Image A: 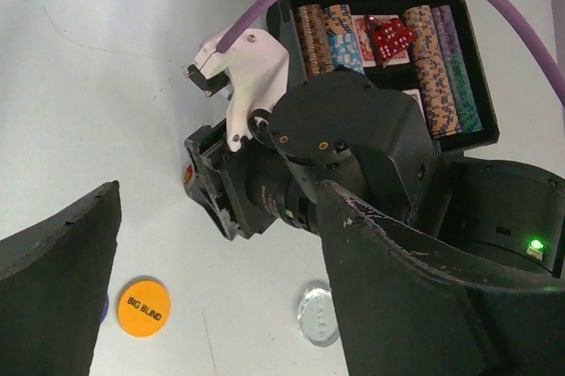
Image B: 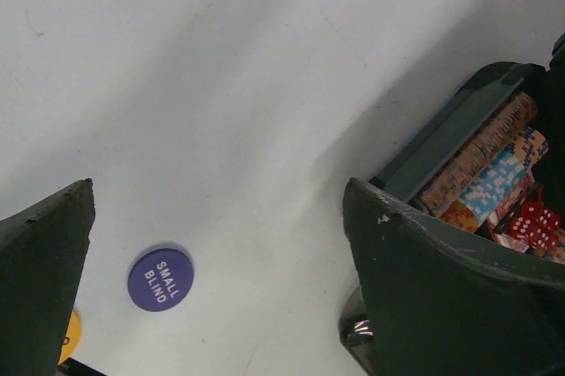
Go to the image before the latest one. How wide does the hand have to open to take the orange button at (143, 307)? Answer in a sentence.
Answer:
The estimated width of the orange button at (143, 307) is 47 millimetres.
